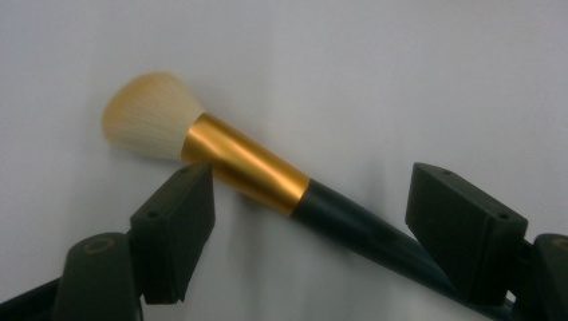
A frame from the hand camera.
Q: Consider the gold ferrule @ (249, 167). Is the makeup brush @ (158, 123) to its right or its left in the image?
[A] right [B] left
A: [B]
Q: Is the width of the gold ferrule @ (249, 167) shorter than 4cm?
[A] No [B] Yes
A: [B]
